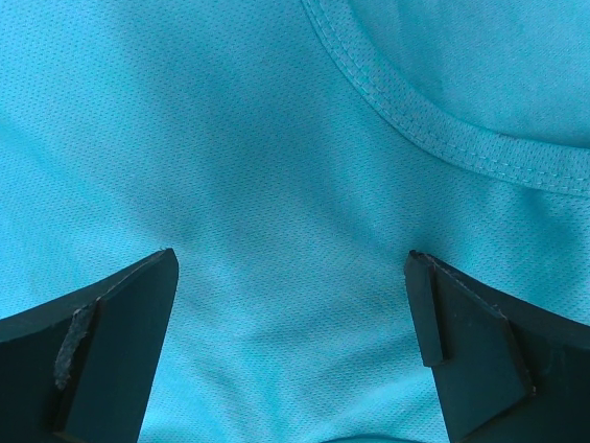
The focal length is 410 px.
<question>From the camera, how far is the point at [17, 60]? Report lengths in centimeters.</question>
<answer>Approximately 14 centimeters.</answer>
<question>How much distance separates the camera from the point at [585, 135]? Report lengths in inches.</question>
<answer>The point at [585, 135] sits about 5 inches away.</answer>
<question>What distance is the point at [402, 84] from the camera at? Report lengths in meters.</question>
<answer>I'd estimate 0.13 meters.</answer>
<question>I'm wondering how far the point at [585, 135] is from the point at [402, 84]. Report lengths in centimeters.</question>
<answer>Around 6 centimeters.</answer>
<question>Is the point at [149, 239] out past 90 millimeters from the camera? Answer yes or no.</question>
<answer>yes</answer>
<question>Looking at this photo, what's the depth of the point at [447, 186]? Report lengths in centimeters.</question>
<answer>It's 14 centimeters away.</answer>
